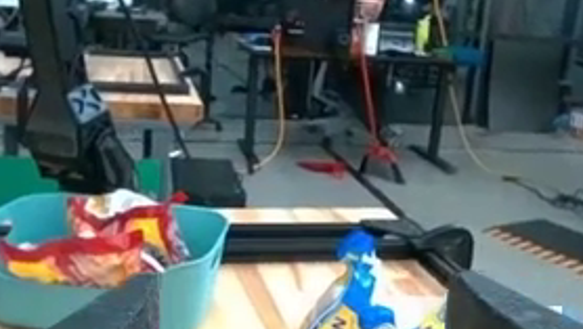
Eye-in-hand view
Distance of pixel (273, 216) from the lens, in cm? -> 86.6
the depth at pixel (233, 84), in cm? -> 379.1
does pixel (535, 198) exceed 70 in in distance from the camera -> Yep.
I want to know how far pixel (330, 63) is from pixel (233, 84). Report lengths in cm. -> 58.9
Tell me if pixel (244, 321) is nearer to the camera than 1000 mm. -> Yep.
